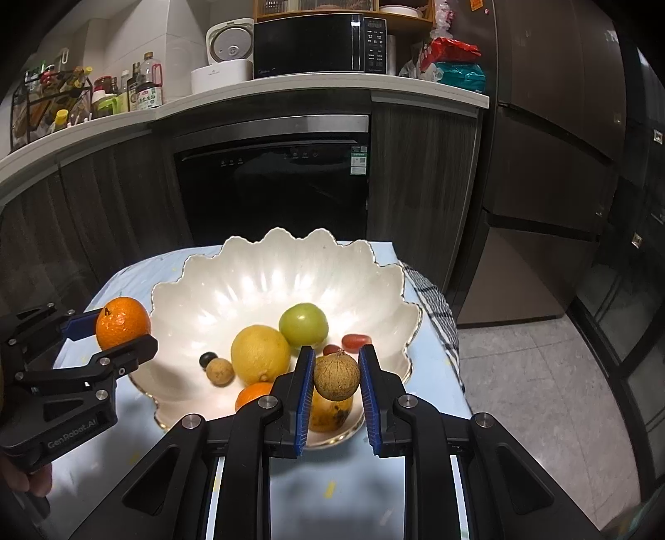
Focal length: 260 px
Q: The point at [220, 266] is how far from the camera, in m? Number only.
A: 0.312
Q: Compared with the point at [405, 368], is the point at [230, 266] closer to the camera? Answer yes or no.
A: No
Q: How far is the point at [407, 412] from me, looking through this camera, in m? Number only.
A: 0.072
Q: what depth is the point at [480, 381] at
Measure in m. Number only.
A: 0.730
Q: the camera and the point at [168, 134] more than 0.3 m apart? Answer yes or no.
A: Yes
